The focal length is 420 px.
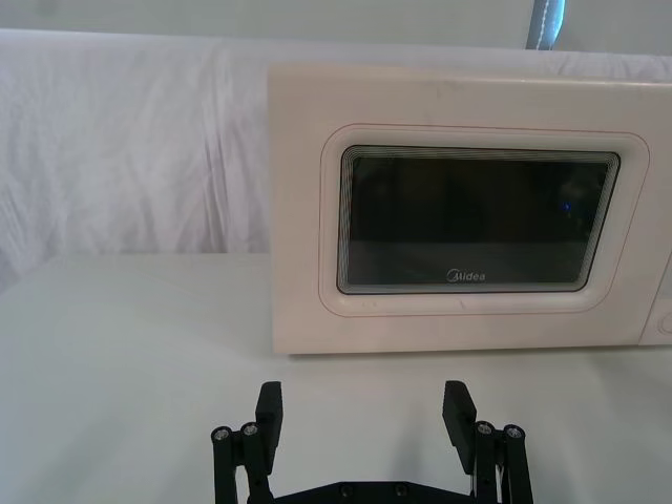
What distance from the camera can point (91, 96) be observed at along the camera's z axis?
598mm

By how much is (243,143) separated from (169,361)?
0.368 metres

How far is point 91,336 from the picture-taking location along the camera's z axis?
416mm

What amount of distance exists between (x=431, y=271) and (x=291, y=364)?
152 mm

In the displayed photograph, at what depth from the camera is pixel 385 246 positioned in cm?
34.1

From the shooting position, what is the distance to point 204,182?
0.650 meters

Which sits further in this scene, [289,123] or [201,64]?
[201,64]

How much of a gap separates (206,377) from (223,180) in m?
0.371

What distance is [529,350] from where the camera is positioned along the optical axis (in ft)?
1.330

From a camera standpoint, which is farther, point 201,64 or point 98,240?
point 98,240

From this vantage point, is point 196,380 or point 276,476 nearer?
point 276,476

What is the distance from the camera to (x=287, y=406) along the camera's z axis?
1.075 ft

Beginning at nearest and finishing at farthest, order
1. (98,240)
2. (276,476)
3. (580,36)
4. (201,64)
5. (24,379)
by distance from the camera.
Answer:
(276,476) → (24,379) → (201,64) → (98,240) → (580,36)

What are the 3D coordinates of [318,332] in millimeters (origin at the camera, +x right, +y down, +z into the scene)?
(-17, 68, 360)

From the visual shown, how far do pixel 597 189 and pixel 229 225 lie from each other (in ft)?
1.692

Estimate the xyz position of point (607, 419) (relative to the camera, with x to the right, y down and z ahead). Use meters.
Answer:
(0.212, 0.131, 0.324)

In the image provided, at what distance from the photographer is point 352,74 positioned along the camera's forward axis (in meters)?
0.283

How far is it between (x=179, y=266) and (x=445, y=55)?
1.642ft

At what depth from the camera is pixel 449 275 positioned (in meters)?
0.359

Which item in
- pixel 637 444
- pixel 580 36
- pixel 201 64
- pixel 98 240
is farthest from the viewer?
pixel 580 36

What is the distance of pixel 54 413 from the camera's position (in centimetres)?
31.9

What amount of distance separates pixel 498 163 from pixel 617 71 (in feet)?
1.667

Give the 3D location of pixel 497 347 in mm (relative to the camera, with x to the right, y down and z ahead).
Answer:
(148, 87, 387)
